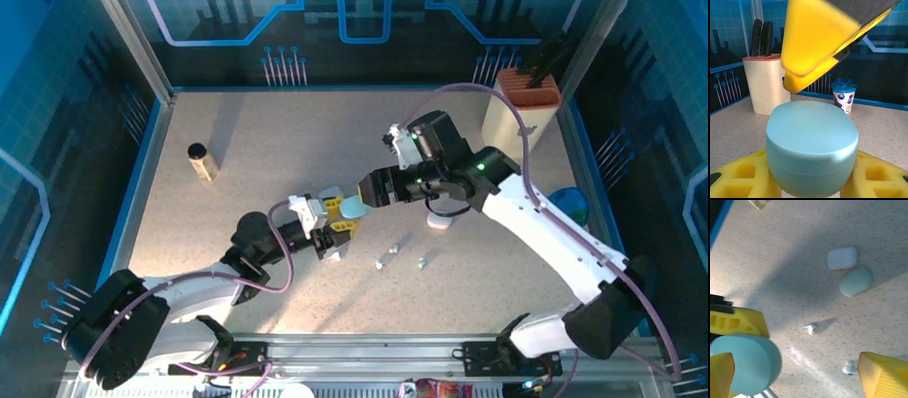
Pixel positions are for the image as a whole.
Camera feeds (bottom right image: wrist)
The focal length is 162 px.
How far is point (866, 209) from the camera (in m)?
0.33
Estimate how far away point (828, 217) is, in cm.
37.5
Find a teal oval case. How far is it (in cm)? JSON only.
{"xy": [855, 282], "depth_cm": 29.7}
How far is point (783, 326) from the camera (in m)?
0.39
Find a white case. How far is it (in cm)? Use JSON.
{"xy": [842, 258], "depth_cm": 32.2}
